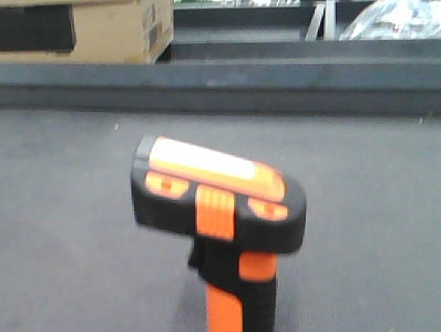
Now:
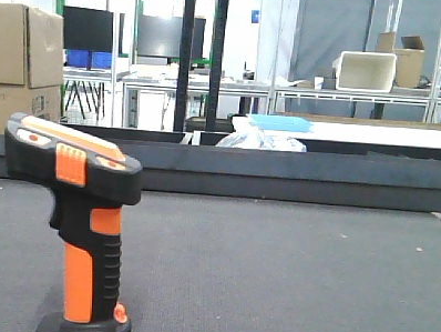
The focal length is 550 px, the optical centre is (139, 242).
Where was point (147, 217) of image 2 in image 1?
[286, 160]
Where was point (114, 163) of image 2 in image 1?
[270, 206]
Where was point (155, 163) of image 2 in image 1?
[291, 84]
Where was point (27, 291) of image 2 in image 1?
[159, 291]
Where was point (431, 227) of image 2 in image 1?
out of view
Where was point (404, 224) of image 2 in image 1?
out of view
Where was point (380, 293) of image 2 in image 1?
out of view
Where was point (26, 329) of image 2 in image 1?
out of view
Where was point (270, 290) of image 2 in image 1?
out of view
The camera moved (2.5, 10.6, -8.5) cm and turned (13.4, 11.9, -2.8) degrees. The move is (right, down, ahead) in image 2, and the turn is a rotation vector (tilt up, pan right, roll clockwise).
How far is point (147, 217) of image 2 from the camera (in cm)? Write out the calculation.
Same point in image 1: (286, 160)
Lens distortion: small
With the camera's turn undone = (286, 160) rotated by (-13.4, -11.9, 2.8) degrees = (168, 295)
Shift in y = 295 - 217 = 78 px
Pixels from centre = 295 - 242 = 53 px
Depth = (focal length * move down - pixels from centre * move ahead) / shift = (550 * 10.6 - 53 * (-8.5)) / 78 = (5830 - (-450.5)) / 78 = 6280.5 / 78 = 80.5 cm
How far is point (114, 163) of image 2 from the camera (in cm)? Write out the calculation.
Same point in image 1: (270, 206)
Lens distortion: small
With the camera's turn undone = (270, 206) rotated by (-13.4, -11.9, 2.8) degrees = (152, 339)
Shift in y = 339 - 163 = 176 px
Pixels from centre = 339 - 242 = 97 px
Depth = (focal length * move down - pixels from centre * move ahead) / shift = (550 * 10.6 - 97 * (-8.5)) / 176 = (5830 - (-824.5)) / 176 = 6654.5 / 176 = 37.8 cm
